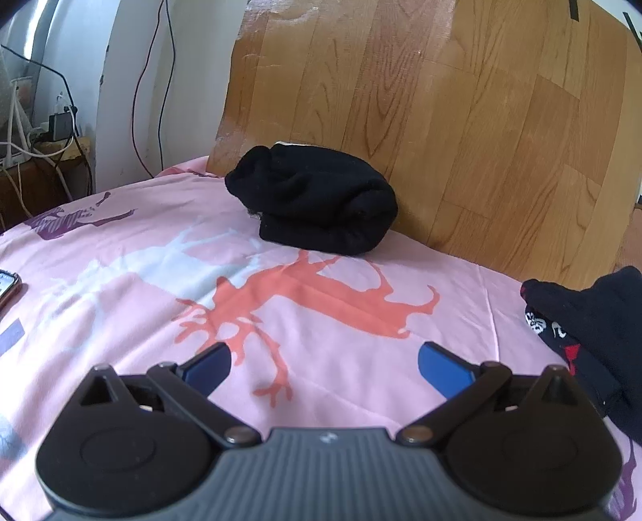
The camera's distance to the spot at pixel (210,407) comes out to 6.8 centimetres.
The camera's distance to the spot at pixel (403,321) comes out to 24.7 centimetres.
The camera's distance to the spot at pixel (270,349) comes out to 18.7 centimetres.
The camera's distance to the spot at pixel (447,202) comes out to 43.2 centimetres.
The camera's distance to the spot at pixel (324,415) comes out to 15.4 centimetres.
